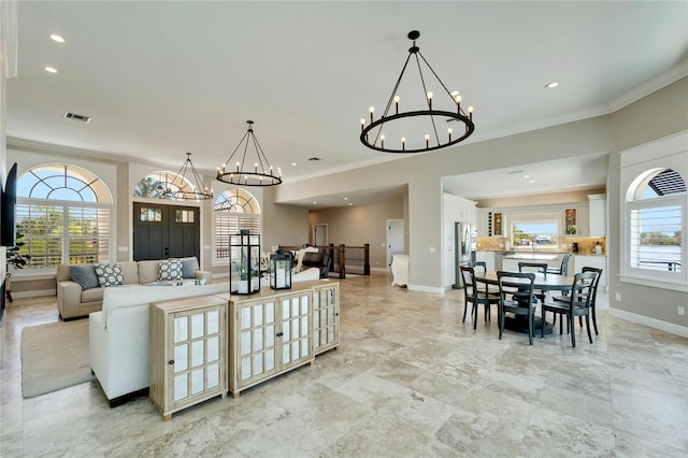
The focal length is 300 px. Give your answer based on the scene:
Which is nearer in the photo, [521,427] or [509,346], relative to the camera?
[521,427]

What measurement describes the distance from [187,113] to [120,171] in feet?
14.0

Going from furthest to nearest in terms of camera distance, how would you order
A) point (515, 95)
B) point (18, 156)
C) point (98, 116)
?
point (18, 156) → point (98, 116) → point (515, 95)

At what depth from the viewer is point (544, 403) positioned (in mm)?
2412

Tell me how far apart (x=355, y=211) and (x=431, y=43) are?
31.7ft

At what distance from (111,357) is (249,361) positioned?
1060mm

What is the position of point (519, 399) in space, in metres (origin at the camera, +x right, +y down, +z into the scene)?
(1.44, 1.40, 2.48)

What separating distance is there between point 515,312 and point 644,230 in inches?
99.0

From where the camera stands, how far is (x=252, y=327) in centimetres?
260

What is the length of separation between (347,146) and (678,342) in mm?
6032

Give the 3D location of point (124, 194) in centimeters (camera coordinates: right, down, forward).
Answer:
(-564, -90, 775)

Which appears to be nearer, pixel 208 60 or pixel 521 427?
pixel 521 427

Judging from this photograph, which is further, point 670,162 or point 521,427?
point 670,162

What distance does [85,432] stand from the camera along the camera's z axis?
6.79 ft

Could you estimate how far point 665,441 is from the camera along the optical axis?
1978 mm

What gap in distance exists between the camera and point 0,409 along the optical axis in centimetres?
236

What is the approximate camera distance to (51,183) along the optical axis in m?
6.81

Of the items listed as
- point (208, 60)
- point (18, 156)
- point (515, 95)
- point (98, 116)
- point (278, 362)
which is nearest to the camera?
point (278, 362)

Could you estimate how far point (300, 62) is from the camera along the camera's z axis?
11.5 feet

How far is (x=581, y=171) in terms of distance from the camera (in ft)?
20.3

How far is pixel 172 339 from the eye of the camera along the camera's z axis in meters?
2.21

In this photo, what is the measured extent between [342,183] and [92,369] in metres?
6.95

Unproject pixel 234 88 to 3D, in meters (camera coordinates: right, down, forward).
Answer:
(-1.48, -1.90, 4.09)
